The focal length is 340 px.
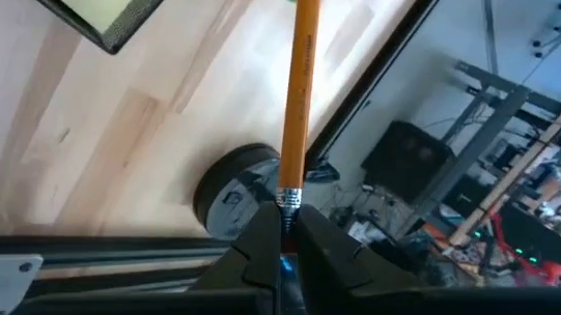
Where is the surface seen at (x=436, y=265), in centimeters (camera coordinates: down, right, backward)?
(99.4, 142.1, -315.6)

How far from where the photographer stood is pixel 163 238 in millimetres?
379

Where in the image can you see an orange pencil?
(297, 89)

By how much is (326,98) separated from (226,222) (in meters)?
0.20

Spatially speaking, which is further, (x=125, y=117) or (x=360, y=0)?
(x=360, y=0)

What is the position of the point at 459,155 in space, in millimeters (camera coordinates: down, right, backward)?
(-12, 1401, -2715)

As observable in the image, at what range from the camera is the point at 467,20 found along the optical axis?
2.46m

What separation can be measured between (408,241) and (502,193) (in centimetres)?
97.4

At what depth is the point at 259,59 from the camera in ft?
1.06

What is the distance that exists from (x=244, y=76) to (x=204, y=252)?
23.0cm

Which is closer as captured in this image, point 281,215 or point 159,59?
point 281,215

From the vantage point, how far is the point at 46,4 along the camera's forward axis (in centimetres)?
16.2

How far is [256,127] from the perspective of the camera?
0.38 m

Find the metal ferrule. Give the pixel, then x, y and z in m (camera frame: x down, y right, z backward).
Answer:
(288, 197), at (0.012, 0.002, -0.099)

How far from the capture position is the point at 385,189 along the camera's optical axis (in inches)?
106.40

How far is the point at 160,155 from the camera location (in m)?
0.31

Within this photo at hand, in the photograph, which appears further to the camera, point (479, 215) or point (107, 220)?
point (479, 215)

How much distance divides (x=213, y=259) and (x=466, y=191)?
285.2 centimetres

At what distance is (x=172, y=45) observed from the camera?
25.7cm
